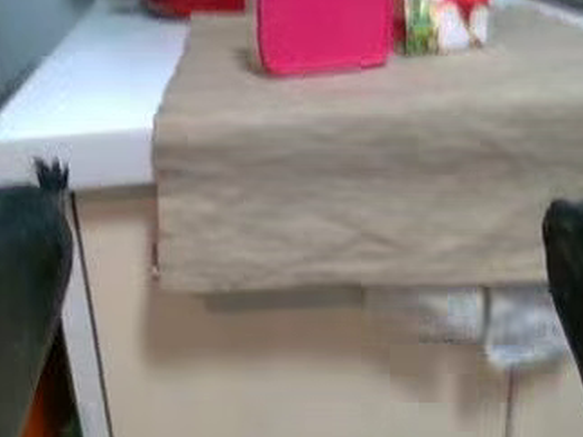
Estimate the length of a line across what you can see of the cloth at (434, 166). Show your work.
Actual span: about 15.5 cm
Edges: (432, 56), (437, 286)
Apparent span = sqrt((437 - 432)^2 + (286 - 56)^2) = 230 px
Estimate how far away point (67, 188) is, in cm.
43.1
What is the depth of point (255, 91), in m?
0.470
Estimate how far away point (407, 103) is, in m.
0.432
